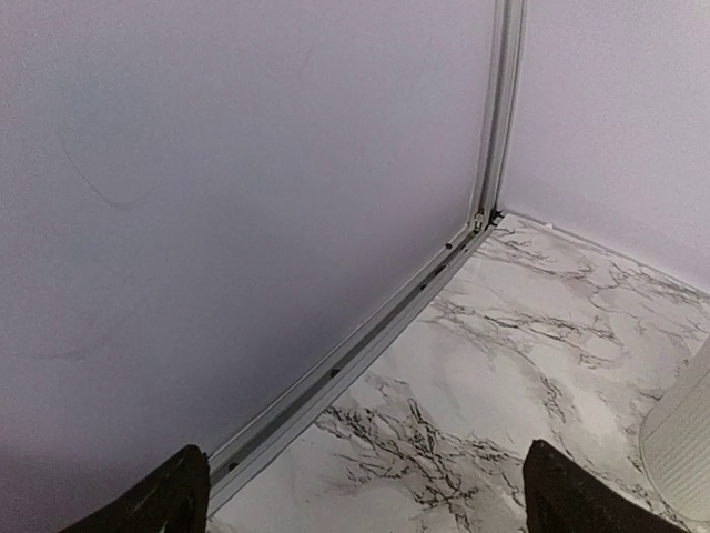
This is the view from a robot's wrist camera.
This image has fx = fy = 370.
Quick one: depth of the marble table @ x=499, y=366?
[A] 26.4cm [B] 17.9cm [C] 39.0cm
[A] 26.4cm
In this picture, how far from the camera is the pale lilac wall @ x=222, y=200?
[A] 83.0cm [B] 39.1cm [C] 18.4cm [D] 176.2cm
[C] 18.4cm
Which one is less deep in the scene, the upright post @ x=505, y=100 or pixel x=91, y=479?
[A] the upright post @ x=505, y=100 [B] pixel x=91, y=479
[B] pixel x=91, y=479
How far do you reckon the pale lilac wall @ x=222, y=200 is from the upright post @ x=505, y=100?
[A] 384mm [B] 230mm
[A] 384mm
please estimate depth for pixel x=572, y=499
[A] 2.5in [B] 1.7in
[A] 2.5in
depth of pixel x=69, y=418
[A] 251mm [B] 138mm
[B] 138mm
